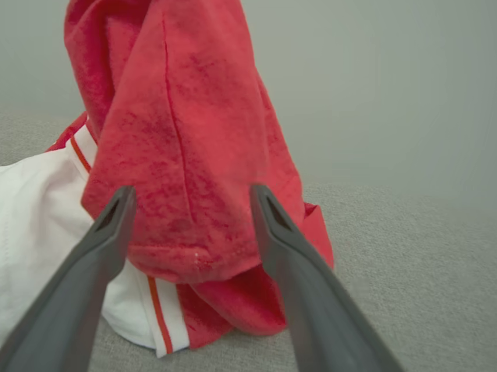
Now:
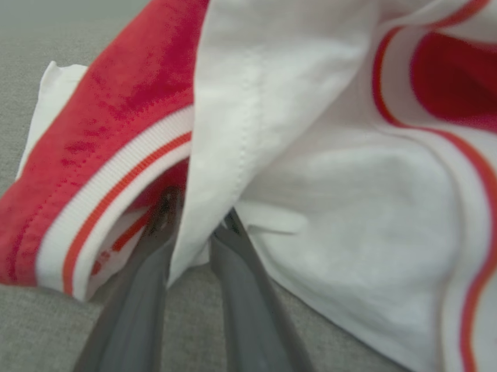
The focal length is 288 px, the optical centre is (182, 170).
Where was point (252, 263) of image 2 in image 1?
on the gripper
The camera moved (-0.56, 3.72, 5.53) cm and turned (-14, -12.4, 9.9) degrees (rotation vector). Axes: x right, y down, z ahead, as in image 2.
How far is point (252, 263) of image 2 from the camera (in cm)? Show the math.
Same point in image 1: it moves with the camera, so can't triangulate
Estimated depth ≈ 6.7 cm
